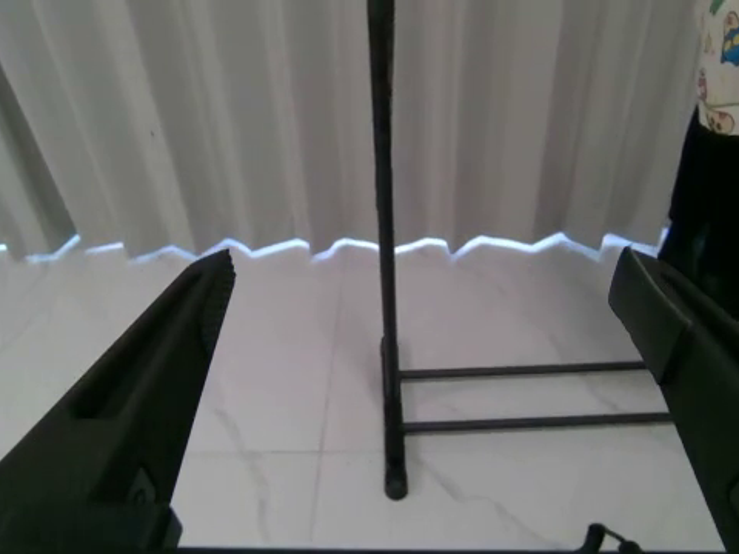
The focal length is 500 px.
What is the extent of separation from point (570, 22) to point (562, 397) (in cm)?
88.5

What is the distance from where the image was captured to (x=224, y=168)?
1.41 m

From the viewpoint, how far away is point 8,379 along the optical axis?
1.12 meters

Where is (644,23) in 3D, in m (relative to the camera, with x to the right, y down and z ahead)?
(0.647, -0.596, 1.148)

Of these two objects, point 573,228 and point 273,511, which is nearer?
point 273,511

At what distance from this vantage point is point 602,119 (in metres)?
1.30

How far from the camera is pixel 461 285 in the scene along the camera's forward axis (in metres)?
1.36

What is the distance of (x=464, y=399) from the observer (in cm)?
102.8

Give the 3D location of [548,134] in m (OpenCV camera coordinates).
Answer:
(0.485, -0.384, 1.334)

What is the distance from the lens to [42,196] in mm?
1477

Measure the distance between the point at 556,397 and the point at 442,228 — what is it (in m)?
0.64

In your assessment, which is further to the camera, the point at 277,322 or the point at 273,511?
the point at 277,322

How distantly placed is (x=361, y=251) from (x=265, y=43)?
0.61 meters

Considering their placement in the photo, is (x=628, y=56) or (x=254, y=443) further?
(x=628, y=56)

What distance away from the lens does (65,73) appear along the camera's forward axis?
1.25 metres

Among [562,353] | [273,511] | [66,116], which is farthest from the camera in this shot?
[66,116]

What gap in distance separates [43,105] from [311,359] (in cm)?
97.9

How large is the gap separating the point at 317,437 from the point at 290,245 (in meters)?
0.71

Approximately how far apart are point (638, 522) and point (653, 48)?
1060mm

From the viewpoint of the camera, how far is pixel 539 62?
1.23 m

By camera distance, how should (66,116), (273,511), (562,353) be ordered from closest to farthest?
(273,511), (562,353), (66,116)

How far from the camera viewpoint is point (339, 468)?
907 millimetres

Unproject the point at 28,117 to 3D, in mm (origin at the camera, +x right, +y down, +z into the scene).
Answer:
(-904, -424, 1336)
